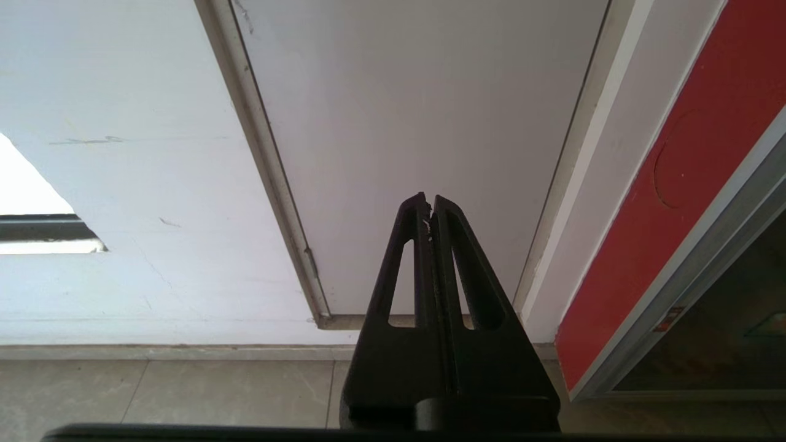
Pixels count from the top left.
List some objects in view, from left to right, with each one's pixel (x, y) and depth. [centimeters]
window: [34, 218], 90.1 cm
white door: [370, 106], 63.5 cm

